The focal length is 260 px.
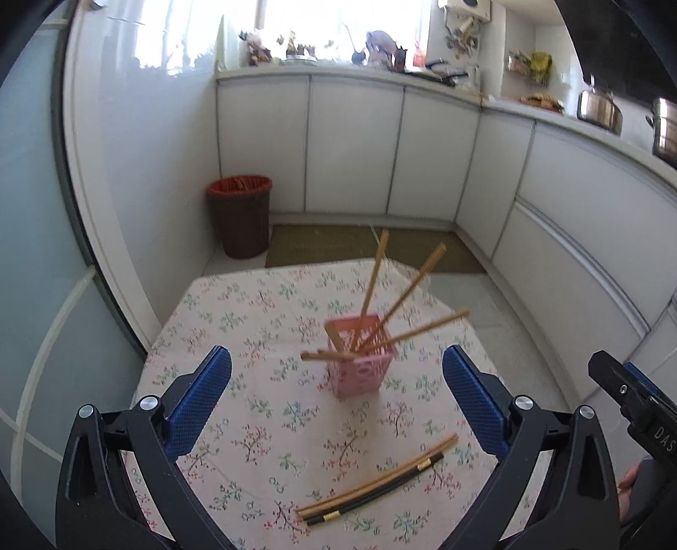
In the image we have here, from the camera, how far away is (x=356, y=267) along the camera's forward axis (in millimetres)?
583

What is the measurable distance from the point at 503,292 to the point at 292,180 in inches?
42.14

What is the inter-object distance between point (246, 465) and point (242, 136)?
1.150 meters

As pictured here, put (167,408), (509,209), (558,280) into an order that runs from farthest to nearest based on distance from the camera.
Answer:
(509,209) > (558,280) > (167,408)

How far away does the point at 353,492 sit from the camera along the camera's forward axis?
240mm

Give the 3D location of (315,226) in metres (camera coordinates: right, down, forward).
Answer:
(-0.116, -0.254, 1.292)

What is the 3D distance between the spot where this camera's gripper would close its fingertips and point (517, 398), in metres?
0.089

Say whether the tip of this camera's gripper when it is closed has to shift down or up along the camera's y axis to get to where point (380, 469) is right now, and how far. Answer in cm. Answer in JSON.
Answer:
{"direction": "down", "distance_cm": 21.6}

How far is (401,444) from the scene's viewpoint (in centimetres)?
29.9

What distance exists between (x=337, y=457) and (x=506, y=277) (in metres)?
0.976

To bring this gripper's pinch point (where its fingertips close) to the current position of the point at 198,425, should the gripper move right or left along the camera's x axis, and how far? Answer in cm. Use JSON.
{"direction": "left", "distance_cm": 5.1}

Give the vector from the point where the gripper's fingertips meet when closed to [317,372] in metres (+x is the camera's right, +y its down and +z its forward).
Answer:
(-0.034, 0.114, 0.255)

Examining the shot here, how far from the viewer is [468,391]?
8.4 cm

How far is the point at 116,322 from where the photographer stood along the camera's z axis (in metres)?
0.308

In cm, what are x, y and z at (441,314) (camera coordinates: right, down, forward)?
(21.4, 7.8, 51.0)

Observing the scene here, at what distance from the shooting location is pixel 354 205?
49.04 inches

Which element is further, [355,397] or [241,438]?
[355,397]

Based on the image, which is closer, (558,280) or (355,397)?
(355,397)

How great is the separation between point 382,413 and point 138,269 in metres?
0.622

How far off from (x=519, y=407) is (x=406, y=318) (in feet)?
1.455

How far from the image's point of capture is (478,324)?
0.846 m

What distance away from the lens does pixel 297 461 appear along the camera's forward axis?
271mm

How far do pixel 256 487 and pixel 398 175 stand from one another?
1.241m

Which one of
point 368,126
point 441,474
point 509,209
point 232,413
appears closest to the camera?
point 441,474

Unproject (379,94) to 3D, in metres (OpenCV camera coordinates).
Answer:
(0.171, -0.771, 0.900)

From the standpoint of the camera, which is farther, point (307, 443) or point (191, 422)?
point (307, 443)

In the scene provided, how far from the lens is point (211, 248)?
103.7 cm
